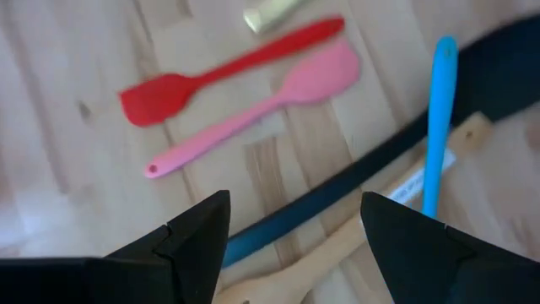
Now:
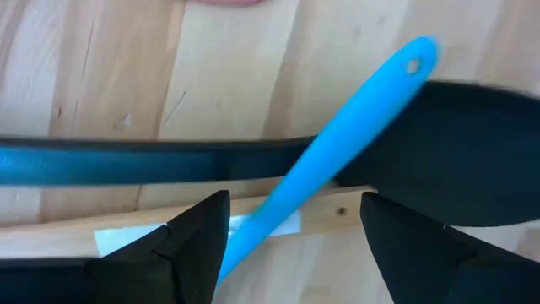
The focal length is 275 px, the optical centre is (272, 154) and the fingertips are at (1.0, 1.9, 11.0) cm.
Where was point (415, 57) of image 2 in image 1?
[446, 47]
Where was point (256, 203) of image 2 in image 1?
[426, 159]
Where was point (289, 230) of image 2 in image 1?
[450, 162]
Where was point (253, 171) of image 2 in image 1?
[408, 144]
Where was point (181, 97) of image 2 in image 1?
[352, 139]
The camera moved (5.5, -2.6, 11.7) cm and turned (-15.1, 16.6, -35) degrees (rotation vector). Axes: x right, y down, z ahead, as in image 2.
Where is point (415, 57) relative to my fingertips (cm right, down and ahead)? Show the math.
Same point in image 1: (446, 47)
Lens distortion: small, but there's too little parallax to triangulate reliably
Depth ~ 9.1 cm
Right of the camera = (x - centre x) * depth / focal length = (415 - 272) * 9.1 / 275 = 4.7 cm
Down from the camera = (y - centre y) * depth / focal length = (57 - 154) * 9.1 / 275 = -3.2 cm
Offset = (right, down, depth) - fingertips = (4.7, -3.2, 9.1) - (1.0, 1.9, 11.0) = (3.7, -5.1, -1.9) cm
Between the fingers? no
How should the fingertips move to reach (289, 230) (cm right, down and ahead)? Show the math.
Same point in image 1: (450, 162)
Lens distortion: small
Corrected for the turn = (450, 162) rotated by (15.1, -16.6, 35) degrees = (344, 162)
Shift in y = 162 - 230 = -68 px
Pixels from centre = 162 - 154 = 8 px
Depth = (focal length * move down - pixels from centre * move ahead) / shift = (275 * (-2.6) - 8 * 11.7) / (-68) = (-715 - 93.6) / (-68) = -808.6 / (-68) = 11.9 cm
Right of the camera = (x - centre x) * depth / focal length = (289 - 272) * 11.9 / 275 = 0.7 cm
Down from the camera = (y - centre y) * depth / focal length = (230 - 154) * 11.9 / 275 = 3.3 cm
Offset = (right, down, depth) - fingertips = (0.7, 3.3, 11.9) - (1.0, 1.9, 11.0) = (-0.3, 1.4, 0.9) cm
Between the fingers? maybe
